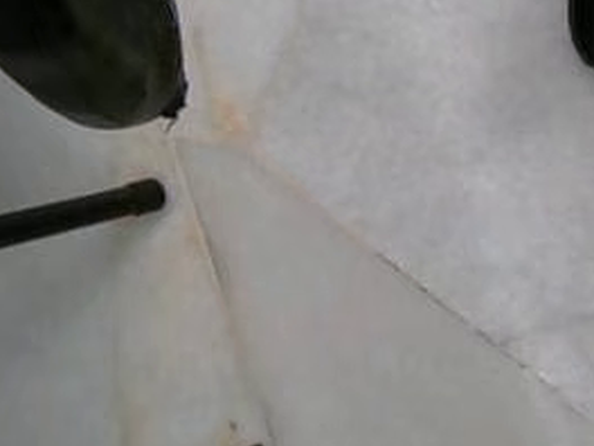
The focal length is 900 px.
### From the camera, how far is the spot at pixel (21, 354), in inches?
25.9 inches.

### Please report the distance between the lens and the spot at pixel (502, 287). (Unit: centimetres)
57.4 centimetres.

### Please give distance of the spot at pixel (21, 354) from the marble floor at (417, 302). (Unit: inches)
10.8 inches.

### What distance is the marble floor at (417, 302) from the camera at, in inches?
23.2 inches.

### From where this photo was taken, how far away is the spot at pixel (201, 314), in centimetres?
62.4 centimetres.

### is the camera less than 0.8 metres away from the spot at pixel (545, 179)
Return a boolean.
True

